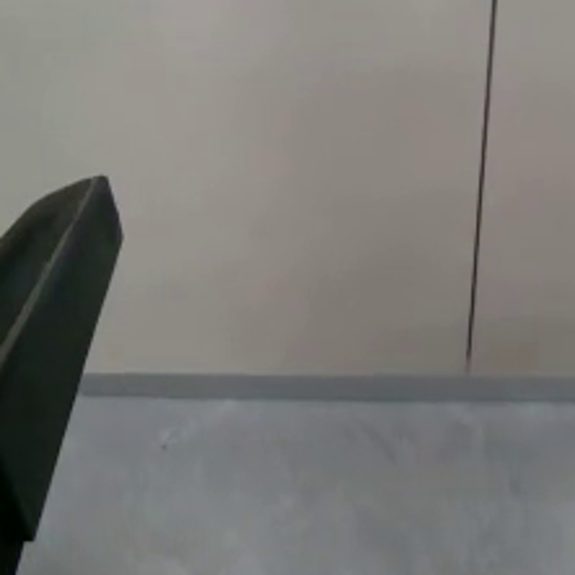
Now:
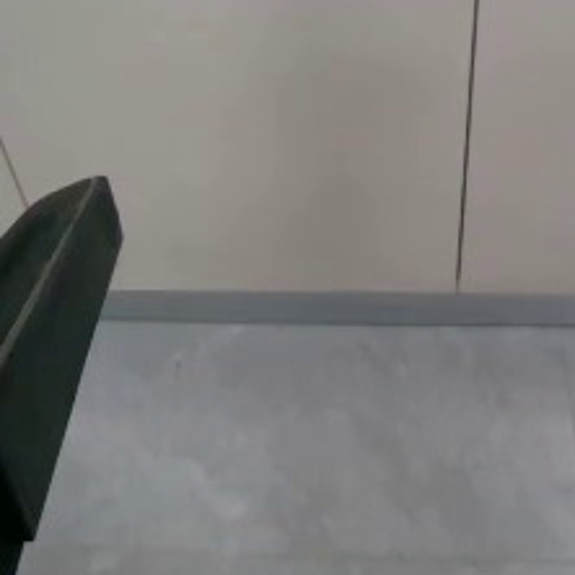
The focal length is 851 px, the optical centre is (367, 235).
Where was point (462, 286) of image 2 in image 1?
[472, 368]
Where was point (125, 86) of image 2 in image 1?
[91, 170]
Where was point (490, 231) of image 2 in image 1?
[503, 312]
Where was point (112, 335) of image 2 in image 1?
[93, 412]
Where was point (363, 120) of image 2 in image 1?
[361, 202]
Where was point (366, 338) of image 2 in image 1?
[367, 412]
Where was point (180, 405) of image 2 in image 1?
[165, 493]
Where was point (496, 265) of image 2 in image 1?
[509, 346]
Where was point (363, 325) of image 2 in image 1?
[364, 397]
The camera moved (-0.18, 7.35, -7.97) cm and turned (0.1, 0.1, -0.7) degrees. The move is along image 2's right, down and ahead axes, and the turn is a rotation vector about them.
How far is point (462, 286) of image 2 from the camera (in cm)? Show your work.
Match in image 1: (472, 368)
Lens distortion: small
Corrected for the turn = (472, 368) rotated by (-0.1, -0.1, 0.7) degrees = (469, 371)
Shift in y = 371 - 286 = 85 px
Pixels from centre = 371 - 235 = 136 px
Depth = (focal length × move down - pixels from centre × move ahead) / shift = (851 × 7.35 - 136 × (-7.97)) / 85 = (6254.85 - (-1083.92)) / 85 = 7338.77 / 85 = 86.3 cm
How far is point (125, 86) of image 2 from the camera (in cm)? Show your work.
Match in image 1: (91, 170)
Lens distortion: small
Corrected for the turn = (91, 170) rotated by (-0.1, -0.1, 0.7) degrees = (90, 168)
Shift in y = 168 - 86 = 82 px
Pixels from centre = 168 - 235 = -67 px
Depth = (focal length × move down - pixels from centre × move ahead) / shift = (851 × 7.35 - (-67) × (-7.97)) / 82 = (6254.85 - 533.99) / 82 = 5720.86 / 82 = 69.8 cm
